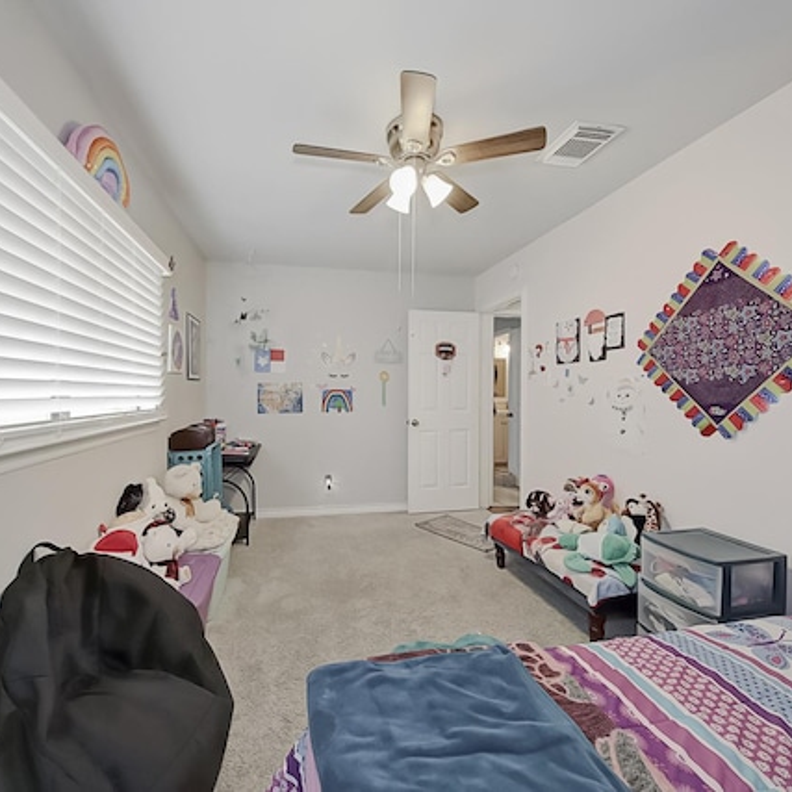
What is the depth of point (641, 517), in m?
2.268
